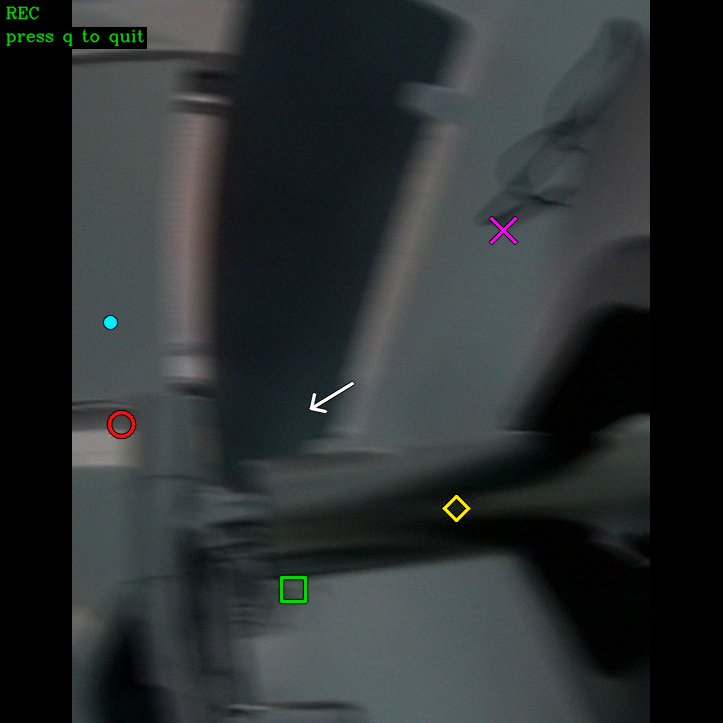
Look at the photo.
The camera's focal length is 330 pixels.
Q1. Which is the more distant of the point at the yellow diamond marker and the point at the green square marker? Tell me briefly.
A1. Looks like the point at the green square marker.

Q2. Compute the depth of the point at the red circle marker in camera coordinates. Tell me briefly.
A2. Depth: 72.8 cm.

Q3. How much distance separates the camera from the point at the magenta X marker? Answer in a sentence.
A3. It's roughly 32.0 cm from the lens.

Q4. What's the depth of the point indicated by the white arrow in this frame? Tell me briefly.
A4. Approximately 57.6 cm.

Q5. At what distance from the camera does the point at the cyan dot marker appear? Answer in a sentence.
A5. I'd estimate 62.4 cm.

